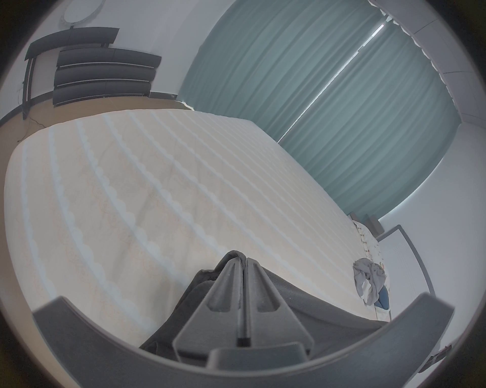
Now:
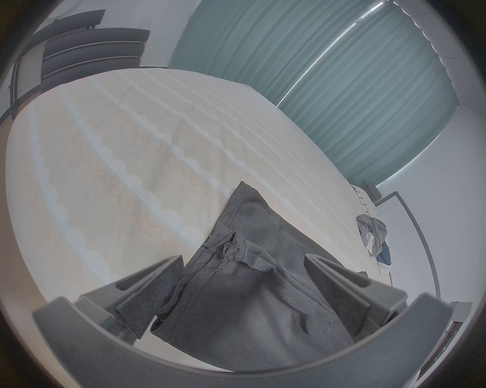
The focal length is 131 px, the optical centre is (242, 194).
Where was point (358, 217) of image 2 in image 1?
[355, 264]
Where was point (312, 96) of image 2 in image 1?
[314, 131]
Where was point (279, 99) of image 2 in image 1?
[280, 134]
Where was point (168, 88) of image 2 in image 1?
[153, 139]
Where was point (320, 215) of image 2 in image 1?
[302, 283]
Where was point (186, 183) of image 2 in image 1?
[145, 273]
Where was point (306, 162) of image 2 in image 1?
[299, 212]
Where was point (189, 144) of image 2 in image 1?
[154, 224]
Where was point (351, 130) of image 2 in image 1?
[353, 164]
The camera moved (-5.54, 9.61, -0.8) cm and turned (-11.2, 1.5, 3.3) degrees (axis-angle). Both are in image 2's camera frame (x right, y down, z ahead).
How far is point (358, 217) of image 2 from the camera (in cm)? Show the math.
Match in image 1: (355, 264)
Lens distortion: too large to triangulate
Estimated depth ≈ 58.3 cm
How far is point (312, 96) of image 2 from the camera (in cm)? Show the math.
Match in image 1: (314, 131)
Lens distortion: too large to triangulate
Estimated depth ≈ 107.4 cm
